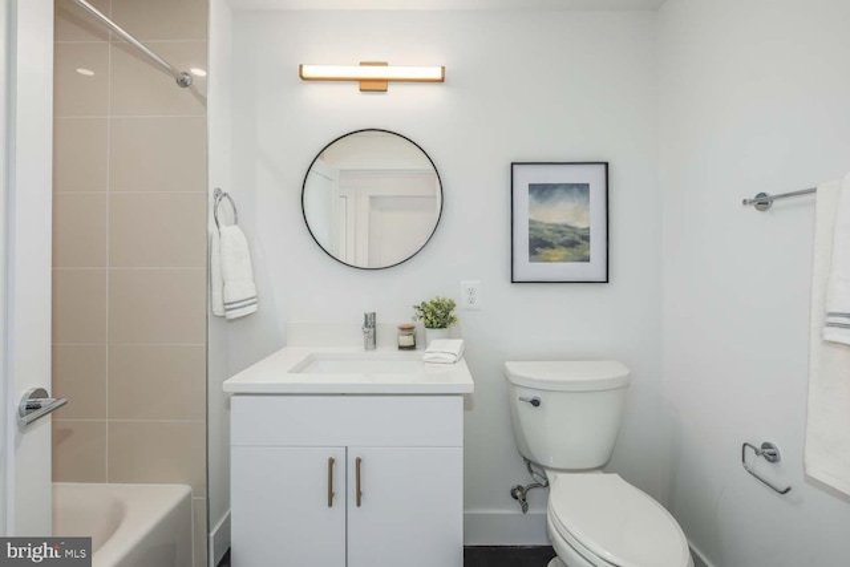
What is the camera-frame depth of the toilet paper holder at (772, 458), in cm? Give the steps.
Opposite edges: (764, 441), (783, 495)
Physical size across the view: about 16.7 cm
Size in the image = sqrt((783 - 764)^2 + (495 - 441)^2) = 57 px
Focal length: about 410 px
Depth = focal length * physical size / size in the image = 410 * 16.7 / 57 = 120.1 cm
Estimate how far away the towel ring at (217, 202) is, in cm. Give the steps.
Opposite edges: (218, 187), (223, 224)
Physical size across the view: about 14.9 cm
Size in the image = sqrt((223 - 218)^2 + (224 - 187)^2) = 37 px
Depth = focal length * physical size / size in the image = 410 * 14.9 / 37 = 165.1 cm
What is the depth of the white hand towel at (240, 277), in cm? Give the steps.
Opposite edges: (234, 224), (241, 317)
Physical size across the view: about 37.0 cm
Size in the image = sqrt((241 - 234)^2 + (317 - 224)^2) = 93 px
Depth = focal length * physical size / size in the image = 410 * 37.0 / 93 = 163.1 cm
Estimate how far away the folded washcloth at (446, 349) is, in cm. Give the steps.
Opposite edges: (424, 350), (463, 351)
Physical size across the view: about 14.0 cm
Size in the image = sqrt((463 - 424)^2 + (351 - 350)^2) = 39 px
Depth = focal length * physical size / size in the image = 410 * 14.0 / 39 = 147.2 cm
